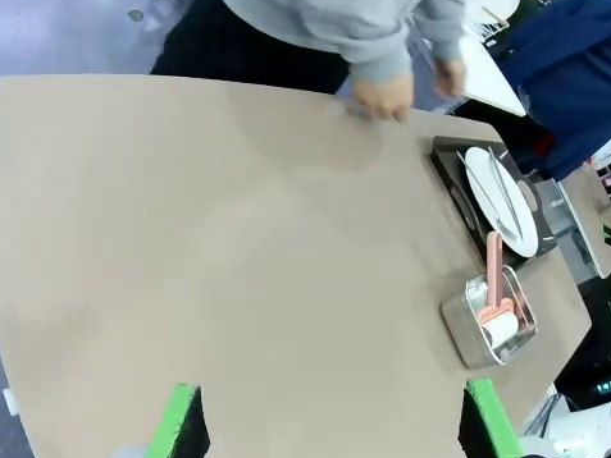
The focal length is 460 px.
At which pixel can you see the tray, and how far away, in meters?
(451,163), 0.837 meters

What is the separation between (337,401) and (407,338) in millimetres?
152

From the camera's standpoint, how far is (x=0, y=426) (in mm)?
844

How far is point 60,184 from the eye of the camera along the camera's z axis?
0.372 metres

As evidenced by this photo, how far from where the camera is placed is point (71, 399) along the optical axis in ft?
0.973

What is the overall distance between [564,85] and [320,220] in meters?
1.580

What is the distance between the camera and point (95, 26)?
1561mm

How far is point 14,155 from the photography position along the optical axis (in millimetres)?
355

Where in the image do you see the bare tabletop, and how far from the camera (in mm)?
[199, 247], 435 mm

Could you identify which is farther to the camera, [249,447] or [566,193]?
[566,193]

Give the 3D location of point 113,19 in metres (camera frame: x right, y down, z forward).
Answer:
(-0.772, -0.849, 1.633)

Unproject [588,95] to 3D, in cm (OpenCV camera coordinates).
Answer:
(110.0, -55.0, 154.3)

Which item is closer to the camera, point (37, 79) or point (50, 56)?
point (37, 79)

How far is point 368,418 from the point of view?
0.458m

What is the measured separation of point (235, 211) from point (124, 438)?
0.836ft

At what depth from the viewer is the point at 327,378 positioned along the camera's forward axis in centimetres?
45.2

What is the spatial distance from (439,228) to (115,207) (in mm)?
509

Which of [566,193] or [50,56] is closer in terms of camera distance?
[50,56]

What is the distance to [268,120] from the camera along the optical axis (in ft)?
1.924
